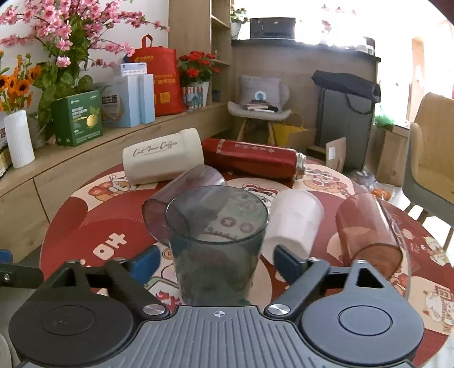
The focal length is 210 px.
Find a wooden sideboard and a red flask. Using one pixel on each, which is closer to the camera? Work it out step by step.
Wooden sideboard: pixel (42, 170), depth ≈ 48.9 cm
Red flask: pixel (252, 160), depth ≈ 37.3 cm
Depths: 37.3 < 48.9
Answer: red flask
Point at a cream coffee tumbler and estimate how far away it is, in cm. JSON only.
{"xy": [162, 161], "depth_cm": 33.4}
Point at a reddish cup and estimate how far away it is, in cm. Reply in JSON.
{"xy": [369, 229], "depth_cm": 16.7}
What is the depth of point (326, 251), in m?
0.223
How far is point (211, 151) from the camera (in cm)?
39.2
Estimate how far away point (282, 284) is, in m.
0.187
